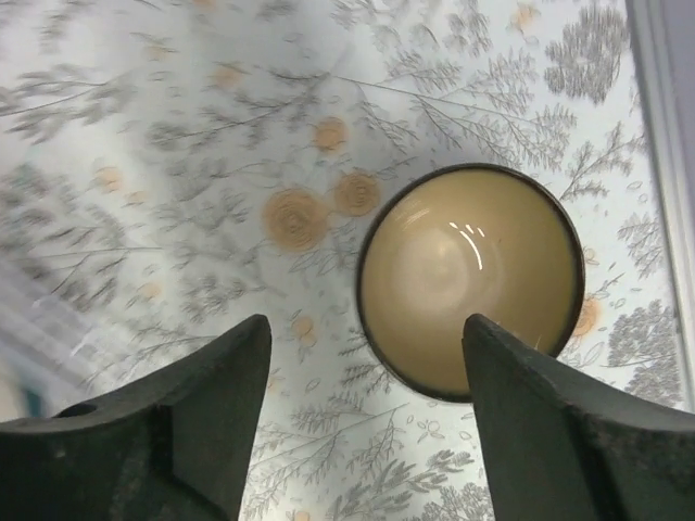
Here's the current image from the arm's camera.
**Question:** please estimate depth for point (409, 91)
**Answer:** around 28.8 cm

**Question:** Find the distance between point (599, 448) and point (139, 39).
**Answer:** around 29.5 cm

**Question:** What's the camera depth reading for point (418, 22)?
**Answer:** around 28.5 cm

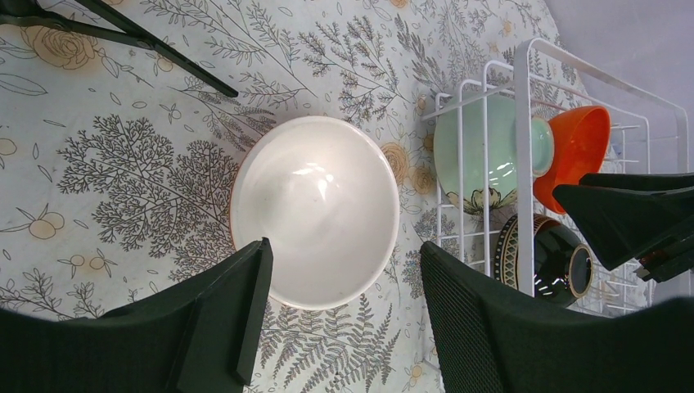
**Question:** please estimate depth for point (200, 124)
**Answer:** around 22.5 cm

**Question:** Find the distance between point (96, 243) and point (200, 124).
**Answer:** around 9.1 cm

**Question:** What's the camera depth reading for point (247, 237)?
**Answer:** around 20.3 cm

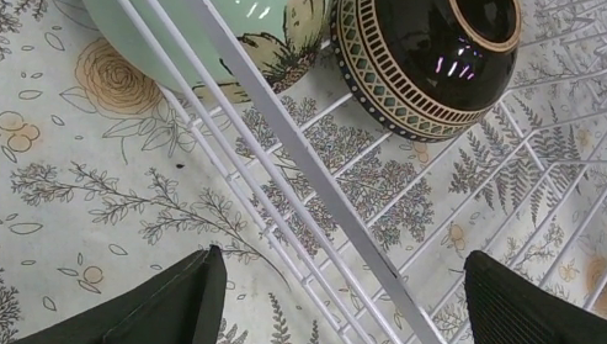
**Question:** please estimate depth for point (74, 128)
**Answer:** around 24.1 cm

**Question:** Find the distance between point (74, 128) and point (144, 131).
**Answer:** around 3.0 cm

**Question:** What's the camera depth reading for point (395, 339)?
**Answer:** around 19.3 cm

